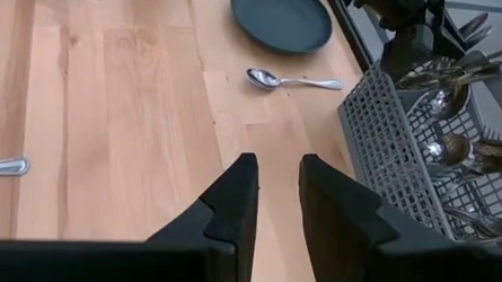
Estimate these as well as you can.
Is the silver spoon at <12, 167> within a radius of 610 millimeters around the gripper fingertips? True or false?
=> True
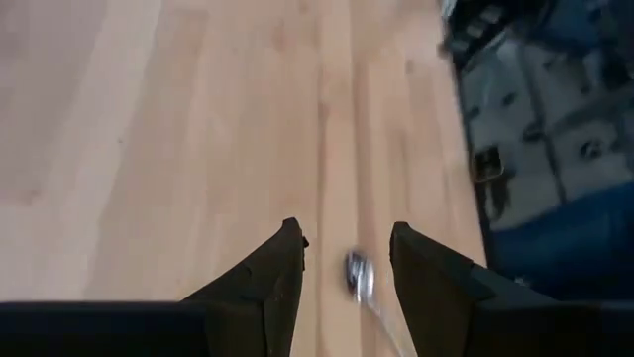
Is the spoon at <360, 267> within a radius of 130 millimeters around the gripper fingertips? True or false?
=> False
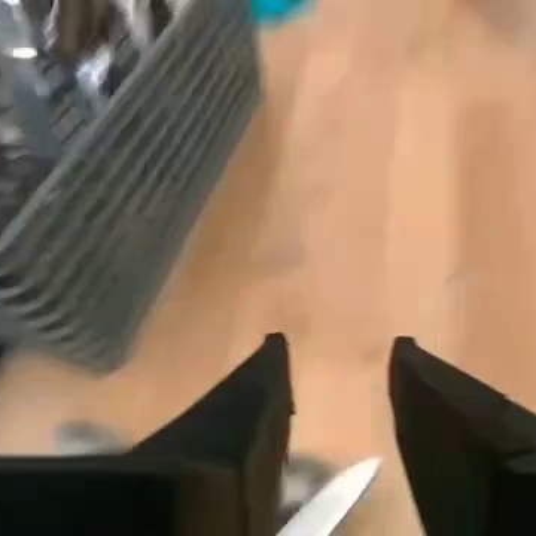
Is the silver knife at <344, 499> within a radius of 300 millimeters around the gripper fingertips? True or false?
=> True
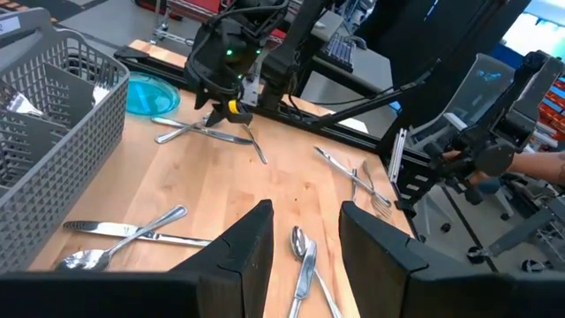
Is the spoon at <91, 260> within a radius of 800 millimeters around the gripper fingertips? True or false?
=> True
